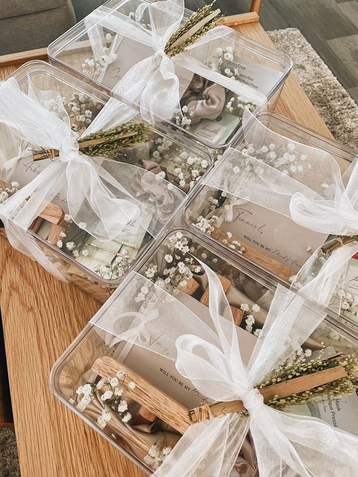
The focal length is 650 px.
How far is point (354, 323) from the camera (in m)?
0.83
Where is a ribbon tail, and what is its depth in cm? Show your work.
Location: (96, 202)
Opposite edges: (69, 164), (119, 233)
Apparent size = √((119 − 69)² + (233 − 164)²) = 85 px
Actual size ≈ 11.5 cm
Distance from the camera = focal length × actual size ÷ apparent size = 650 × 11.5 ÷ 85 = 87.9 cm
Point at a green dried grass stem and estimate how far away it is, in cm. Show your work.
Location: (116, 138)
Opposite edges: (80, 149), (151, 128)
Apparent size = √((151 − 80)² + (149 − 128)²) = 74 px
Actual size ≈ 10.2 cm
Distance from the camera = focal length × actual size ÷ apparent size = 650 × 10.2 ÷ 74 = 89.6 cm
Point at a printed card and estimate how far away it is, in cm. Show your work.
Location: (167, 367)
Opposite edges: (141, 375), (244, 330)
Apparent size = √((244 − 141)² + (375 − 330)²) = 112 px
Actual size ≈ 13.6 cm
Distance from the camera = focal length × actual size ÷ apparent size = 650 × 13.6 ÷ 112 = 78.9 cm
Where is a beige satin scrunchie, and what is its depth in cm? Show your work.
Location: (207, 100)
Opposite edges: (198, 122), (210, 64)
Apparent size = √((210 − 198)² + (122 − 64)²) = 59 px
Actual size ≈ 8.8 cm
Distance from the camera = focal length × actual size ÷ apparent size = 650 × 8.8 ÷ 59 = 96.9 cm
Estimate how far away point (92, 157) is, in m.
0.91
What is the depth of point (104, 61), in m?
1.03
